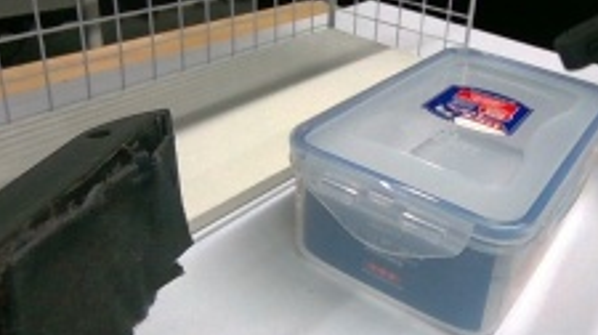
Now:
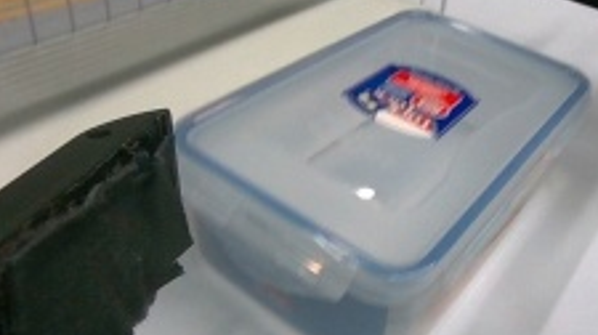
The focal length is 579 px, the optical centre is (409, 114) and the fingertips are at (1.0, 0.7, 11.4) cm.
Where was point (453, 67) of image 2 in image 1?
[504, 87]
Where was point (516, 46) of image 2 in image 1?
[551, 72]
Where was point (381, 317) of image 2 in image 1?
[487, 272]
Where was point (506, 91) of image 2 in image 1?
[552, 103]
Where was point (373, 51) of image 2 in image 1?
[434, 77]
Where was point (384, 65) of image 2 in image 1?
[447, 86]
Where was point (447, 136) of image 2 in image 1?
[516, 134]
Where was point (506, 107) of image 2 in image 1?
[555, 114]
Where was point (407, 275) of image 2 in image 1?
[514, 229]
